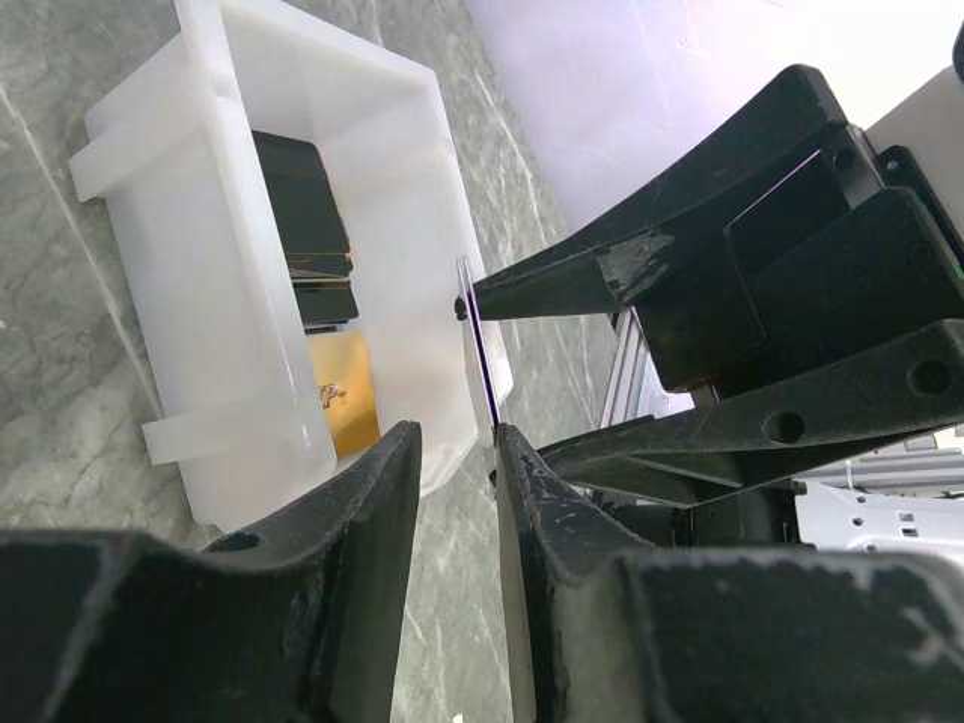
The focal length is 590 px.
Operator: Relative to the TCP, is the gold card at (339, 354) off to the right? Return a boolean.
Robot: false
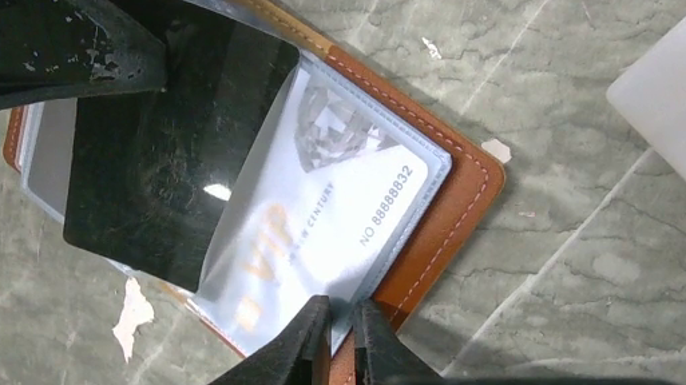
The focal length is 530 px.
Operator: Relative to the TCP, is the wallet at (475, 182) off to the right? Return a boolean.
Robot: true
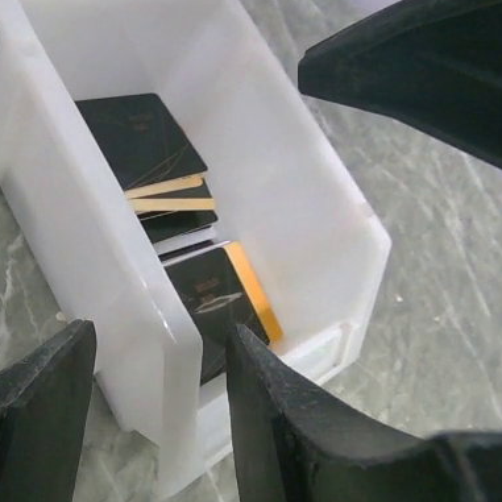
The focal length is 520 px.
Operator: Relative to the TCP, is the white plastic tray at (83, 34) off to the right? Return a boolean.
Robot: false
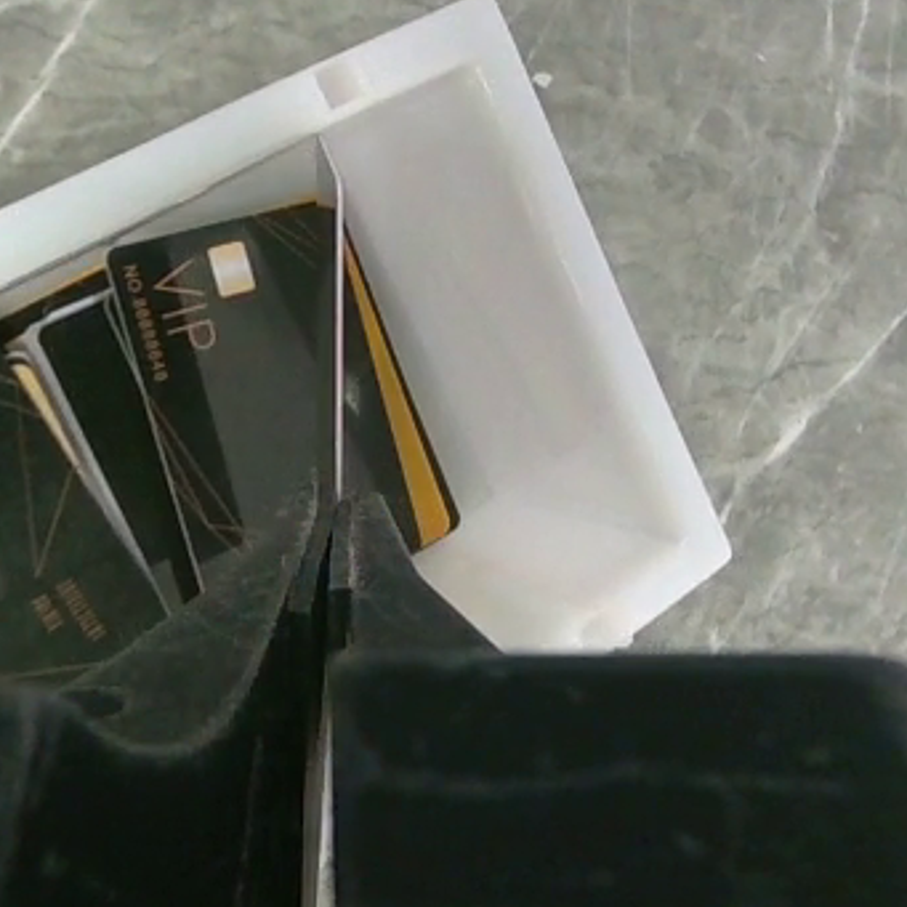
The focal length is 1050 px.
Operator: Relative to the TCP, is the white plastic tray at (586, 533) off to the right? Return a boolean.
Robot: true
